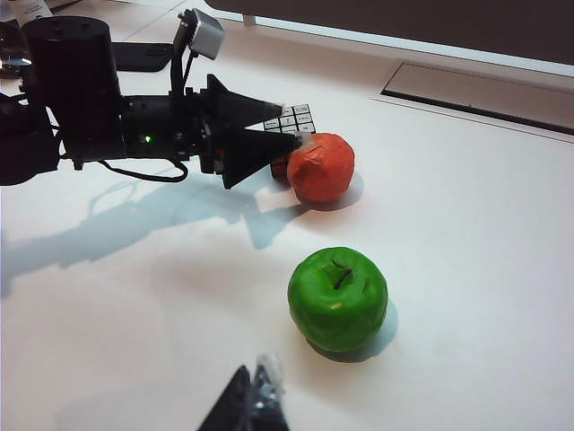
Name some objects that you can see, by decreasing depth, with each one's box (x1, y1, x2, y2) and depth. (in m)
black smartphone: [112, 42, 173, 72]; 0.716 m
green apple: [288, 247, 388, 352]; 0.304 m

